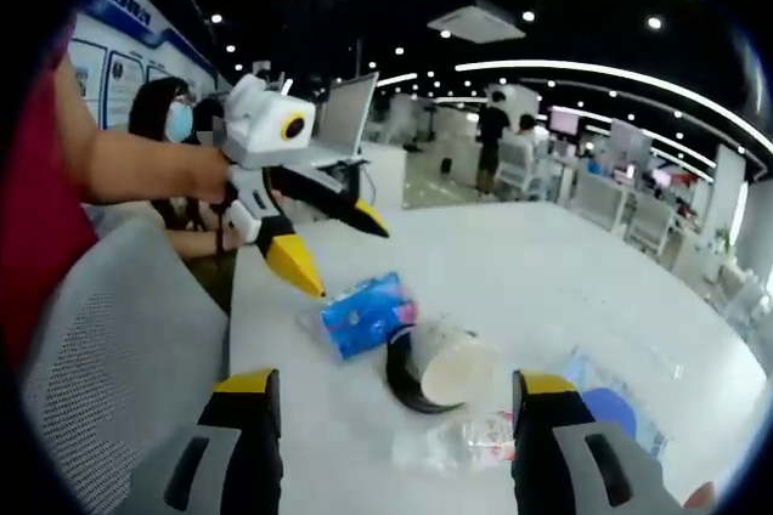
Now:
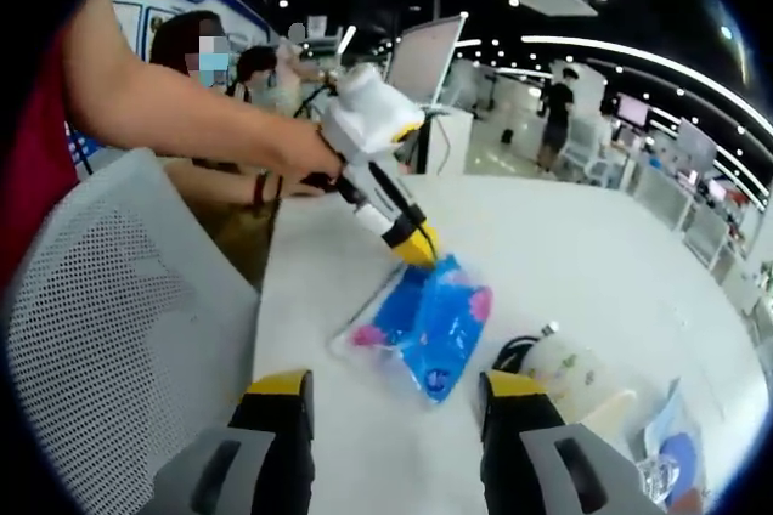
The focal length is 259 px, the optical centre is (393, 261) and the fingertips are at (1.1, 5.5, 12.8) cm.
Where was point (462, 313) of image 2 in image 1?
[388, 317]
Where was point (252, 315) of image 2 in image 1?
[225, 333]
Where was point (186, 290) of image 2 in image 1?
[177, 320]
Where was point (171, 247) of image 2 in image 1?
[166, 289]
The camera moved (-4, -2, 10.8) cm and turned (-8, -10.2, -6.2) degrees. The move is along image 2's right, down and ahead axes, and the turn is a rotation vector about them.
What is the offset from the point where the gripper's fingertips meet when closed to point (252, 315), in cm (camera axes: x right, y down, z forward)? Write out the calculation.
Same point in image 1: (225, 333)
Lens distortion: too large to triangulate
Depth ≈ 22.9 cm
Right of the camera ≈ -14.2 cm
Down from the camera ≈ 5.4 cm
From the fingertips = (right, down, depth) − fingertips = (-14.2, 5.4, 22.9) − (1.1, 5.5, 12.8) = (-15.3, -0.1, 10.1) cm
Between the fingers? no
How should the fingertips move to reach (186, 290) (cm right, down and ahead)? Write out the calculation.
Same point in image 1: (177, 320)
Lens distortion: too large to triangulate
Depth ≈ 15.7 cm
Right of the camera ≈ -16.5 cm
Down from the camera ≈ 2.4 cm
From the fingertips = (right, down, depth) − fingertips = (-16.5, 2.4, 15.7) − (1.1, 5.5, 12.8) = (-17.6, -3.1, 2.9) cm
Between the fingers? no
